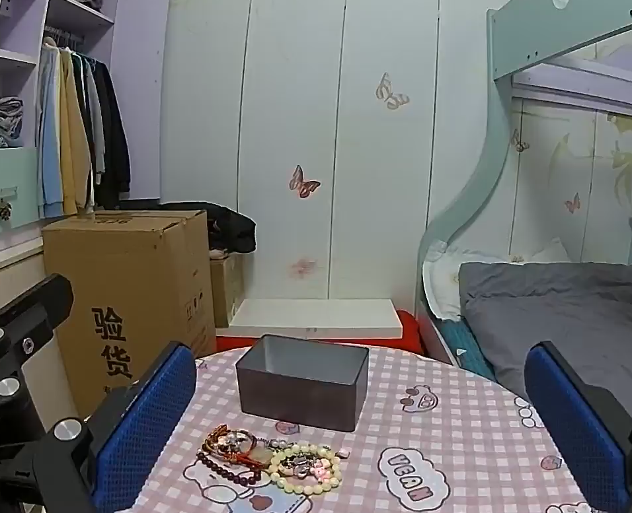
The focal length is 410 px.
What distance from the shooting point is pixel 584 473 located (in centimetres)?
6.9

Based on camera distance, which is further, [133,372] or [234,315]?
[234,315]

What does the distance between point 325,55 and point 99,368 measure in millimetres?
1399

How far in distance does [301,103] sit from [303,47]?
0.24 m

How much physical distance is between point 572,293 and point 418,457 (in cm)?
120.8

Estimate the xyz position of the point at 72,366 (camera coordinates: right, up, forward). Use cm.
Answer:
(-77.6, -35.7, 109.7)

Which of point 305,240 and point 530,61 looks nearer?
point 530,61

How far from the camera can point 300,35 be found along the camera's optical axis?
1.48 meters

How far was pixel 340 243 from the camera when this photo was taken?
169.0cm

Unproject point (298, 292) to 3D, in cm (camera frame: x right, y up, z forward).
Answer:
(-7.6, -15.5, 174.7)

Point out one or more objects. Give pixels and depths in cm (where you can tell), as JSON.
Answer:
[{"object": "pale green bead ring", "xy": [306, 469]}, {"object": "open grey metal box", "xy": [303, 383], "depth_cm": 43.7}, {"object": "dark red bead string", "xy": [220, 470]}, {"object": "tall cardboard carton", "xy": [129, 288], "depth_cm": 100.6}]

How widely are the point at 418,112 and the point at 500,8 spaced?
0.64 m

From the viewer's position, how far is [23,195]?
1.01 meters

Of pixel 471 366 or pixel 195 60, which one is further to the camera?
pixel 195 60

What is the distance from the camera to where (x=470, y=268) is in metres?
1.45

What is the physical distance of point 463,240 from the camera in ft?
5.42

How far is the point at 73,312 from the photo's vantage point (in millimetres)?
1044

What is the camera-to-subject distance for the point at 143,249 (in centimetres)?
97.3
